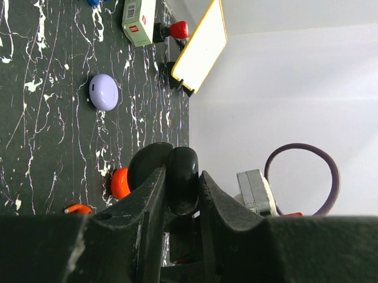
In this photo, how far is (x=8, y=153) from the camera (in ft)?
0.647

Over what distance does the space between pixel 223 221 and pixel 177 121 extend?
25.55 inches

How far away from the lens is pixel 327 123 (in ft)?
2.512

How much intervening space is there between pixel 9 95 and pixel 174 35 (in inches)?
15.14

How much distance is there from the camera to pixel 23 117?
0.690ft

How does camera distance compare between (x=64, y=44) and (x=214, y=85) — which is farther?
(x=214, y=85)

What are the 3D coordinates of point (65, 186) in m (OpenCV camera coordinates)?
(-0.135, 0.050, 0.261)

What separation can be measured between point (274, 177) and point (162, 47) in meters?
0.569

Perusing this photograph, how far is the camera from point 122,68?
1.260 ft

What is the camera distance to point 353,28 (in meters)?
0.750

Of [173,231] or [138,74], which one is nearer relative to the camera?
[173,231]

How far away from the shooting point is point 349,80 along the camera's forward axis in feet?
2.460

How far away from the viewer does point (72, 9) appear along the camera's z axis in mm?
271

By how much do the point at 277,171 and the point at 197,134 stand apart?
31.5 centimetres

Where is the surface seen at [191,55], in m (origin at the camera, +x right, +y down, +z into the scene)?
(0.017, -0.223, 0.588)

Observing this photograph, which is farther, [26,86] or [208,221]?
[26,86]

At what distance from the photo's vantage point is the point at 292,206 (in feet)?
2.607
